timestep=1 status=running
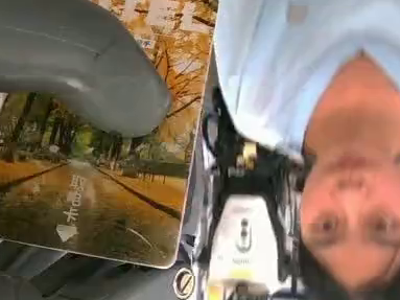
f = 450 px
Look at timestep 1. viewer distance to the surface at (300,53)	0.69 m
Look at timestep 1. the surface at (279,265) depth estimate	1.76 m
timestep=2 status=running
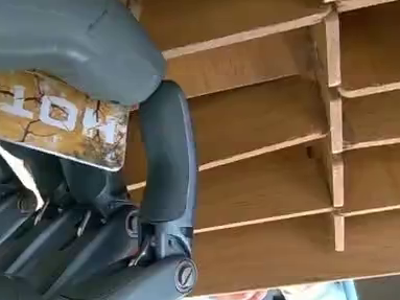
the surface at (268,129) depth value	0.16 m
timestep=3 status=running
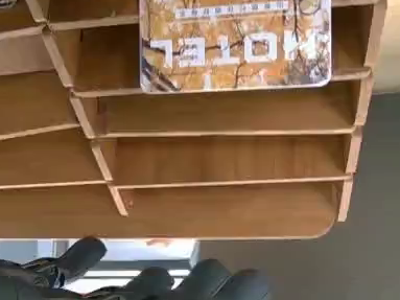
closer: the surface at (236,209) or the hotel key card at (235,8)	the hotel key card at (235,8)
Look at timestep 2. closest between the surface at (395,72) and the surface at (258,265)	the surface at (395,72)
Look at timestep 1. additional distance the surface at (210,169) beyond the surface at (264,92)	1.26 m
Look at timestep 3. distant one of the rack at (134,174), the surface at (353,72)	the rack at (134,174)
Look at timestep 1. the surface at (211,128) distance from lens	2.02 m
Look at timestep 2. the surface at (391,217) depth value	0.19 m
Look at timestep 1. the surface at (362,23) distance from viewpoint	0.66 m
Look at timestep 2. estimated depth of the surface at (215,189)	0.18 m
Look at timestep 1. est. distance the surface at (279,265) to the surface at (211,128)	0.65 m
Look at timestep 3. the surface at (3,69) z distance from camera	0.19 m
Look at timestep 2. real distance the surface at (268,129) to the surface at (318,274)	0.07 m
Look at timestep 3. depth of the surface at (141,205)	0.22 m
